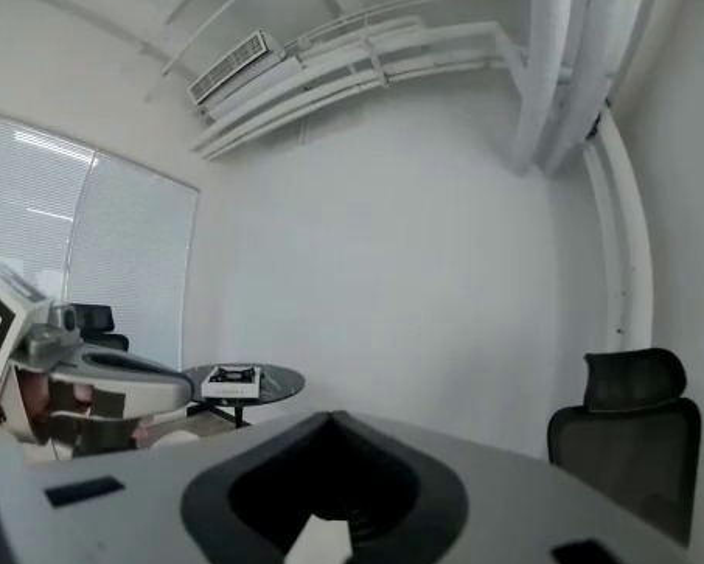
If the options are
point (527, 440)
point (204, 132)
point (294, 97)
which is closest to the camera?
point (527, 440)

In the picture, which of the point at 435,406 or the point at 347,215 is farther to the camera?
the point at 347,215

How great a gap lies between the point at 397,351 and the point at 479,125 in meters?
1.676

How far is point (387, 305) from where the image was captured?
152.4 cm

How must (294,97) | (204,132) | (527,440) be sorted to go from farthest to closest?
(204,132) → (294,97) → (527,440)

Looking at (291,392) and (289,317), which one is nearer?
(291,392)

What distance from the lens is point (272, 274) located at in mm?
1942

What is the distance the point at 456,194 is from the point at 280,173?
1572 millimetres

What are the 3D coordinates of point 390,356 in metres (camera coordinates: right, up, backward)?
(0.255, -0.477, -1.465)

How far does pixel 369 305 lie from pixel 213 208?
209.1 centimetres

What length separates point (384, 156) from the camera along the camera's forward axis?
167.8 cm

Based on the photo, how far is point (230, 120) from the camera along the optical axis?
68.34 inches

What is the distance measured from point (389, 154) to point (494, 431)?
6.493ft

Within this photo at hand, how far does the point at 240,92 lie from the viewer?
5.131 ft

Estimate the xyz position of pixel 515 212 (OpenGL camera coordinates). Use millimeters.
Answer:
(1000, 431, -1284)

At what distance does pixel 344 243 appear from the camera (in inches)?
67.33

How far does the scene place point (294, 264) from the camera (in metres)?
1.864

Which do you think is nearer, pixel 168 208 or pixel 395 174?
pixel 395 174

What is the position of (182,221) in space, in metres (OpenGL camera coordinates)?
(-1.719, 0.648, -2.020)

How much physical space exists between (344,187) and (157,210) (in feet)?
5.856

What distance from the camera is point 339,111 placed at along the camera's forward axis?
192.0 cm

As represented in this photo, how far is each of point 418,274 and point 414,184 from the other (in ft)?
2.071

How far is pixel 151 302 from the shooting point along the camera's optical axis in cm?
170.8
